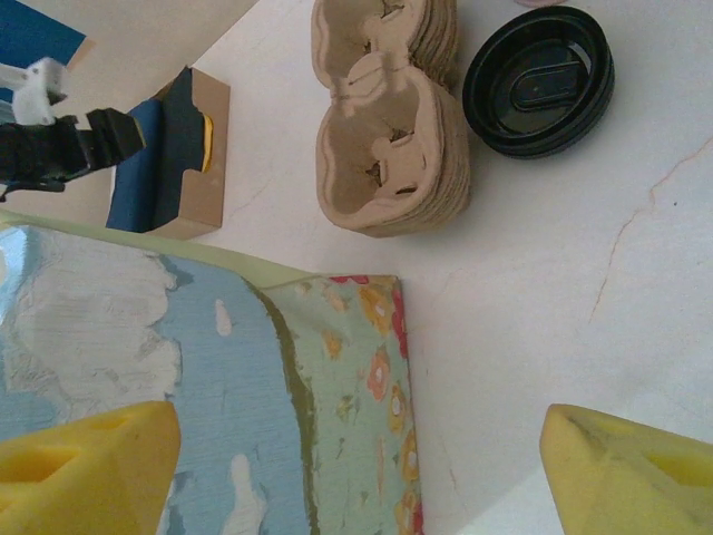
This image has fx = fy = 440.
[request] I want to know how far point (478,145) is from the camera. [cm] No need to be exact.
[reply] 34
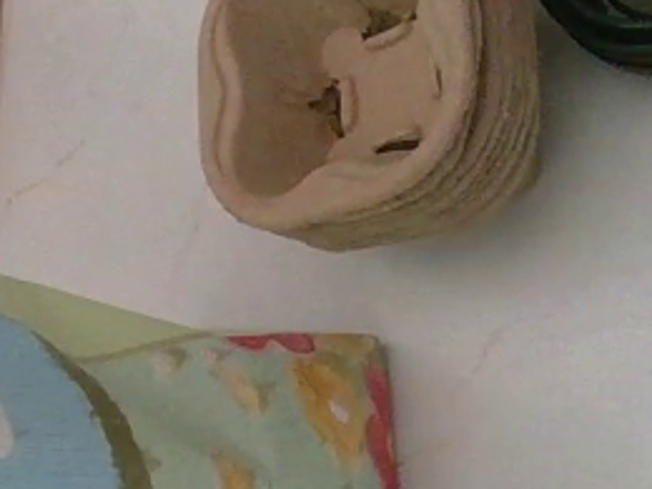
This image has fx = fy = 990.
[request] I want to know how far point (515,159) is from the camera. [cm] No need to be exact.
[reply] 30
